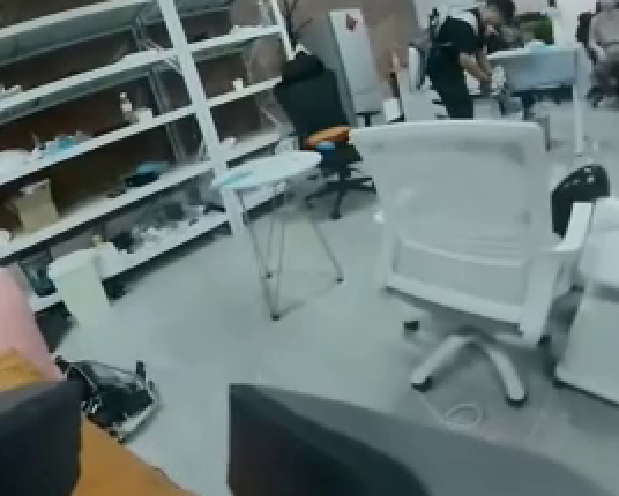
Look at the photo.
1. Give me the direct distance from the surface at <174, 128> to the surface at <276, 56>.
144 cm
2. From the viewpoint of this shot, is the surface at <146, 241> under 130 cm away?
no
3. Judge whether the surface at <206, 271> lies more than 400 cm away from the camera.
no
4. The surface at <174, 128> is it farther from camera than the surface at <188, 427>?
yes
5. Could you check if the surface at <102, 402> is closer to the camera than 200 cm?
yes
6. Let me know the depth of the surface at <128, 287>.
213 cm
7. need distance the surface at <128, 287> to the surface at <102, 402>
114 cm
8. Tell me the distance from the viewpoint to the surface at <276, 56>.
338 cm
